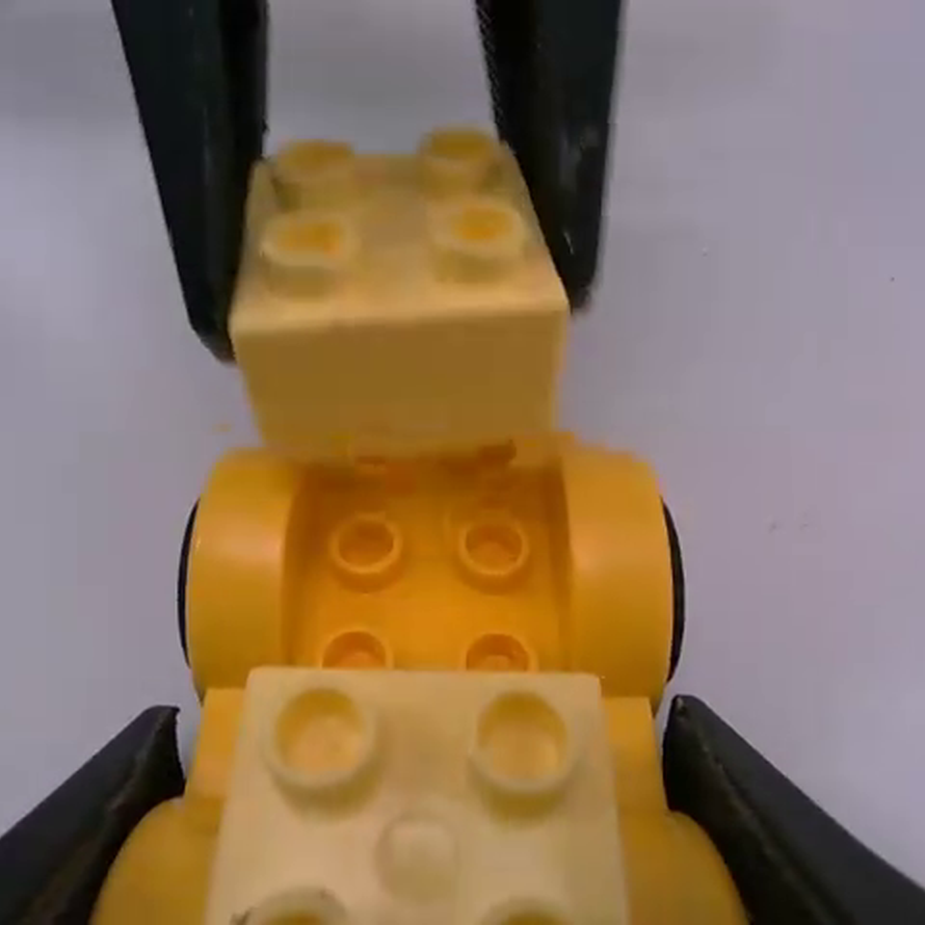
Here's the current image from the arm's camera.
Query: You're looking through the wrist camera. How would you move to aim straight at the light yellow block at (397, 326) (m)?
Result: left 0.003 meters, then up 0.053 meters
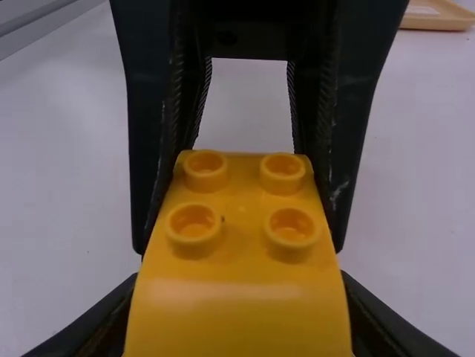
Query: You're looking through the wrist camera. How would you move to aim straight at the yellow block build at (240, 279) (m)?
Result: left 0.000 meters, then up 0.038 meters
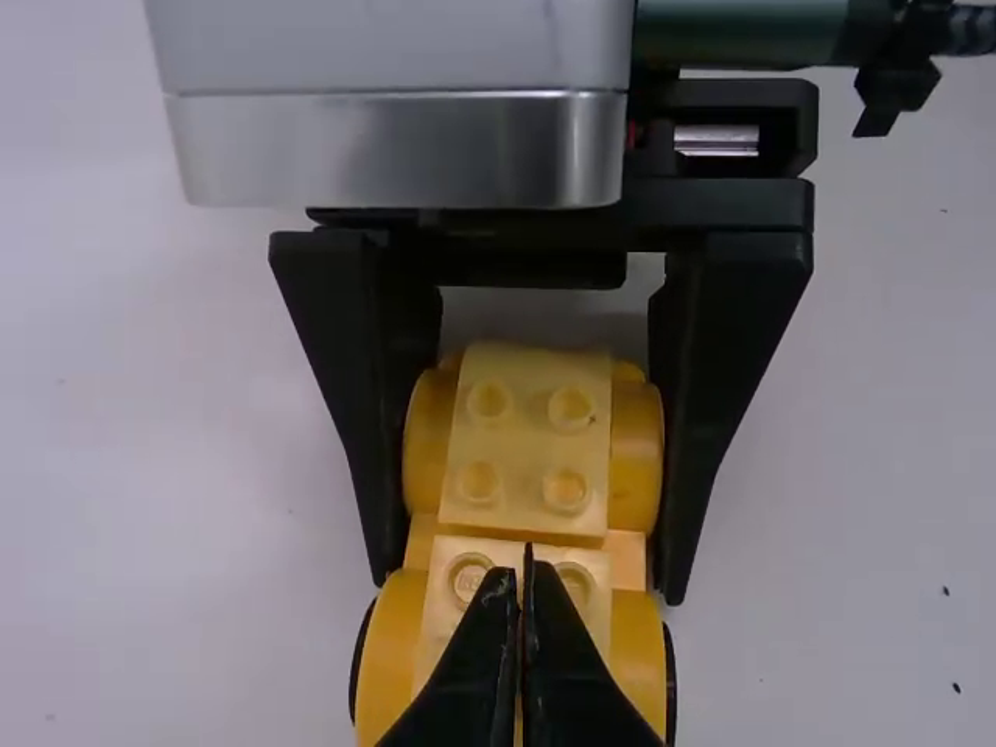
Query: You're looking through the wrist camera. How would you move to aim straight at the light yellow block at (526, 459) (m)?
Result: right 0.003 meters, then up 0.006 meters
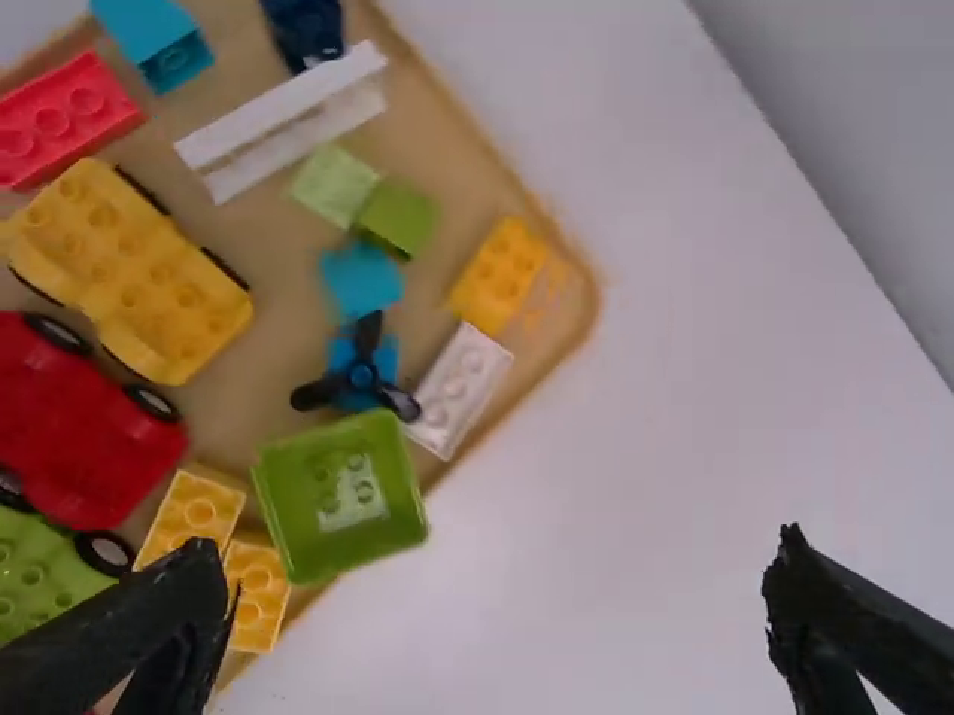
Query: You're looking through the wrist camera. How would you move to aim straight at the pale green block at (336, 182) (m)?
Result: left 0.074 meters, then up 0.028 meters
